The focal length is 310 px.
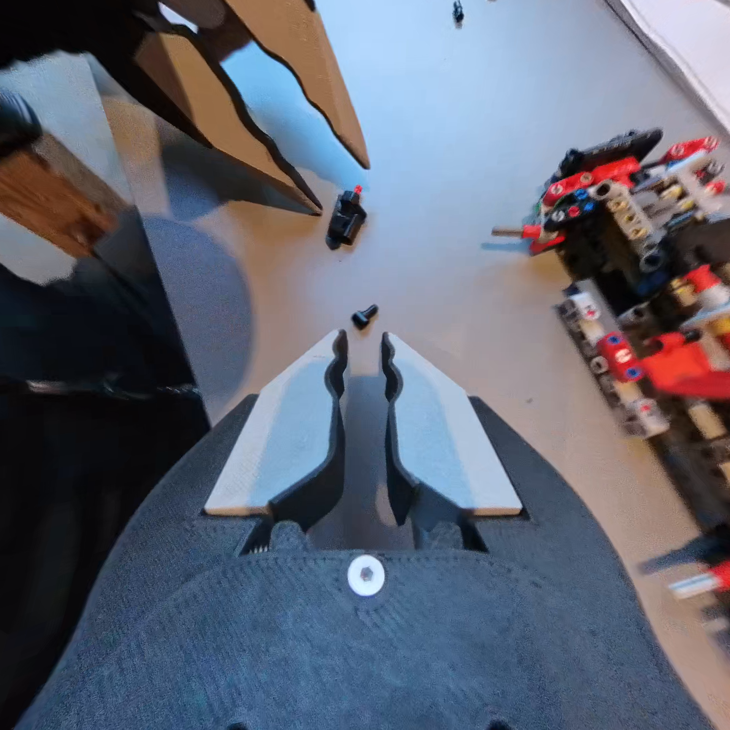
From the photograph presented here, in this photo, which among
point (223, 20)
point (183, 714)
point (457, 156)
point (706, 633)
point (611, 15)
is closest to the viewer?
point (183, 714)

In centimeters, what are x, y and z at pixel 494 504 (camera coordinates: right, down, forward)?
(2.7, 3.0, 6.5)

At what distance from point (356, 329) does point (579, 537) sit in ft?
0.442

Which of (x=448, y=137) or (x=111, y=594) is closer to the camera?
(x=111, y=594)

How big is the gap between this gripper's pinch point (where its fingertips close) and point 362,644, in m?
0.122

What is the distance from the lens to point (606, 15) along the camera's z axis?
0.220 m

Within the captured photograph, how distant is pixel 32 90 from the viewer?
1347 mm

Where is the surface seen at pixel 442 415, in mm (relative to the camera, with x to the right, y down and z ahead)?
(22, 14, 88)

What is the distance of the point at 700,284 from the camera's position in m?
0.112

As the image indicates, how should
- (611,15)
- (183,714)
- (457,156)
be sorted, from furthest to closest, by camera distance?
(611,15) > (457,156) > (183,714)

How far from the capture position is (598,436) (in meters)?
0.148

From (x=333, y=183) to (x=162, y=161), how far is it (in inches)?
5.07

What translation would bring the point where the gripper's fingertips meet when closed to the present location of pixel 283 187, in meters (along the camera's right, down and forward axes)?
(-0.047, -0.089, 0.025)

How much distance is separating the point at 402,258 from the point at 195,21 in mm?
152

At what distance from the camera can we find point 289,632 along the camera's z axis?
0.044 m

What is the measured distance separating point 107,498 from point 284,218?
196 millimetres

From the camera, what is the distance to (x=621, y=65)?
20.7 cm

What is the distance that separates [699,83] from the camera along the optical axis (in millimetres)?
193

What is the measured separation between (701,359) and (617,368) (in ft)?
0.101

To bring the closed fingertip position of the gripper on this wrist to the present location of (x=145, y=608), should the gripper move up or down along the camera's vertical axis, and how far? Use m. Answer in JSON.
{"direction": "down", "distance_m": 0.053}

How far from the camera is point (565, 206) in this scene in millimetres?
155

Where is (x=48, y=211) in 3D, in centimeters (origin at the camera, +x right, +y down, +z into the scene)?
(-84.1, -40.7, 81.5)

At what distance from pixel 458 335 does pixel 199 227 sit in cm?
18.1

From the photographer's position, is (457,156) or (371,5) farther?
(371,5)

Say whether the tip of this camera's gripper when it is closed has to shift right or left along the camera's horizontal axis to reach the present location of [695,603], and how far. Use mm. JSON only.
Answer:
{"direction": "right", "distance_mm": 137}

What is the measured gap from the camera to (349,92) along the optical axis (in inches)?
8.76

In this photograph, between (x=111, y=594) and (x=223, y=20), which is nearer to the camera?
(x=111, y=594)
